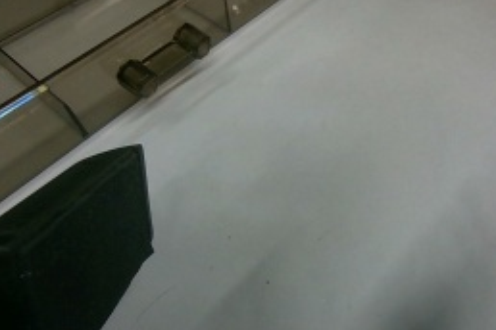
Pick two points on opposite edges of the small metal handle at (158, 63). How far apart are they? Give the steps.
Physical span ≈ 3.4 cm
Edges: (126, 87), (202, 32)
Span in the image = √((202 - 126)² + (87 - 32)²) = 94 px
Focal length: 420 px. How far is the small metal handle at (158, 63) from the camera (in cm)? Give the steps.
Distance = focal length · physical span / span in the image = 420 · 3.4 / 94 = 15.2 cm
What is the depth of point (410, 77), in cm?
17.0
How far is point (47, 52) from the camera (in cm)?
16.8
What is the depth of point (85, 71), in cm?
13.0
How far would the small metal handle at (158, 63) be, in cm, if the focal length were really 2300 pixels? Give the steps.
Distance = focal length · physical span / span in the image = 2300 · 3.4 / 94 = 83.2 cm
